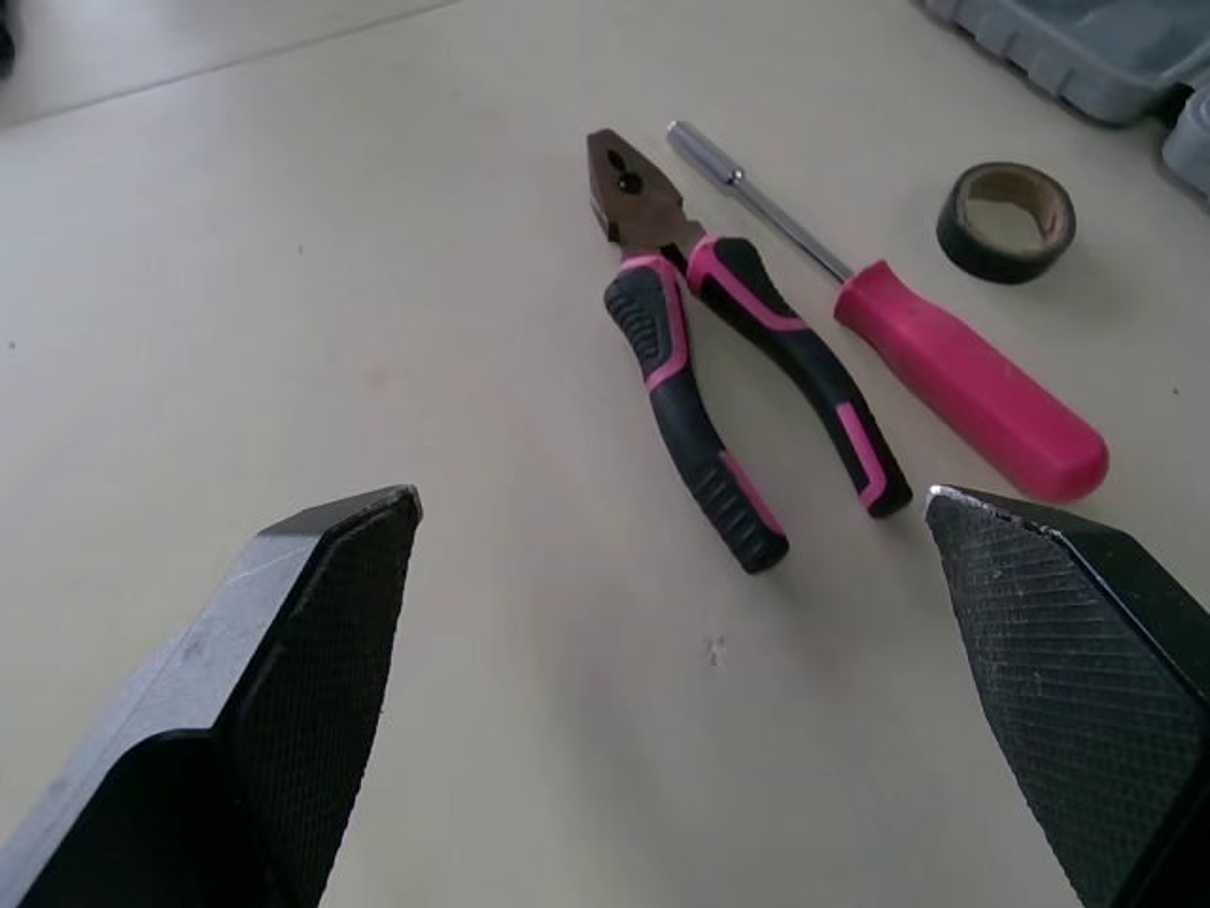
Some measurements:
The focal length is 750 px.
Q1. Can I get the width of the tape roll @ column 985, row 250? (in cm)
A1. Approximately 3.9 cm.

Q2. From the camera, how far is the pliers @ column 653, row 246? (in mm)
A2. Approximately 234 mm.

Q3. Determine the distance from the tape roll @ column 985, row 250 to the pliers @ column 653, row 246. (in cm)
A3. Approximately 10.6 cm.

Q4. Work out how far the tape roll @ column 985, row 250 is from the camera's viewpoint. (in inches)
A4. Approximately 9.3 in.

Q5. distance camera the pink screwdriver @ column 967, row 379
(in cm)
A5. Approximately 20.6 cm.

